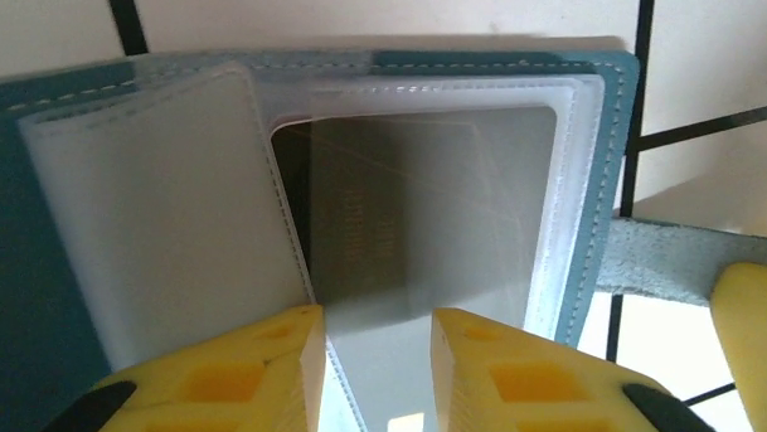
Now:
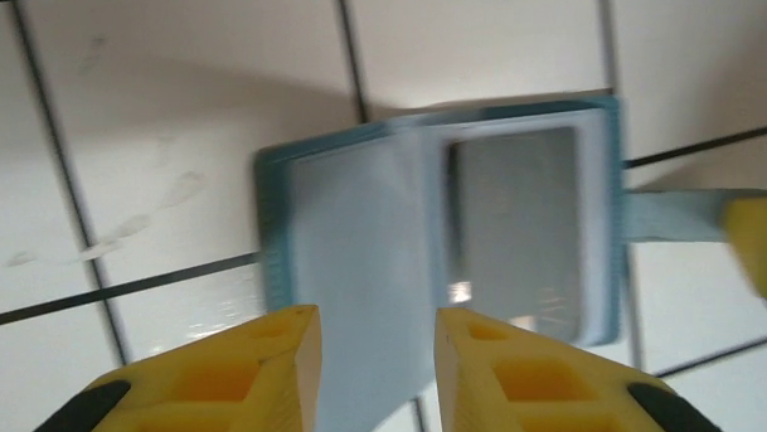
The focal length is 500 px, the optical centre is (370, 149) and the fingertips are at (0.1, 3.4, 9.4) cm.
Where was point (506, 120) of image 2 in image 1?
[421, 80]
